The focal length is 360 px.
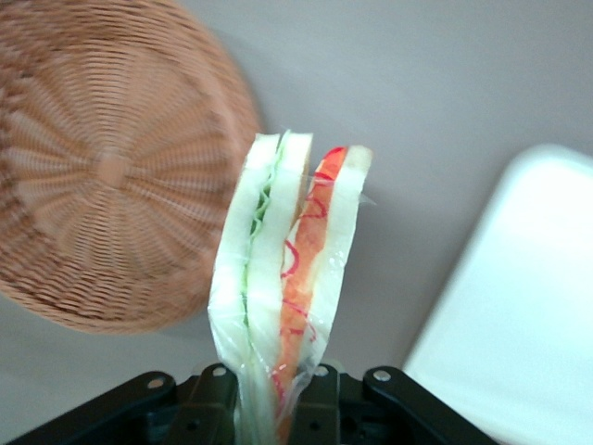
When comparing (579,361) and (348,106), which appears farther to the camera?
(579,361)

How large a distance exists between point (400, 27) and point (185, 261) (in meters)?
0.27

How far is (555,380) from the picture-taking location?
1.127 feet

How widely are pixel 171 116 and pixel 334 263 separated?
252 mm

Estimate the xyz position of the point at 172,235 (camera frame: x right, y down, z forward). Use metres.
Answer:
(-0.118, 0.007, 0.335)

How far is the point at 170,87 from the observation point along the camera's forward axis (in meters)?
0.30

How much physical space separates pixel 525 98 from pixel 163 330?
39.9cm

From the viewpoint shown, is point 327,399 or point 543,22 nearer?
point 327,399

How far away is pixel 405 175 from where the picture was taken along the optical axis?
313mm

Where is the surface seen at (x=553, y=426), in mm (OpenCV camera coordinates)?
(252, 198, 355)

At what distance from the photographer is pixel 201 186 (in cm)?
32.3

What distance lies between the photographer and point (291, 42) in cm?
29.5

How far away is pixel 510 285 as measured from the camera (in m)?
0.33

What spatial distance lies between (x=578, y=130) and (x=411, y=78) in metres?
0.14

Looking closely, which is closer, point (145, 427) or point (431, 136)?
point (145, 427)

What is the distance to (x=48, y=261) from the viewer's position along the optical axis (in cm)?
34.5

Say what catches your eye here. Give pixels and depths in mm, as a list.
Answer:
- sandwich (288, 279): 118 mm
- basket (103, 177): 330 mm

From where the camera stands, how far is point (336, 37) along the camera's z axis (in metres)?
0.29
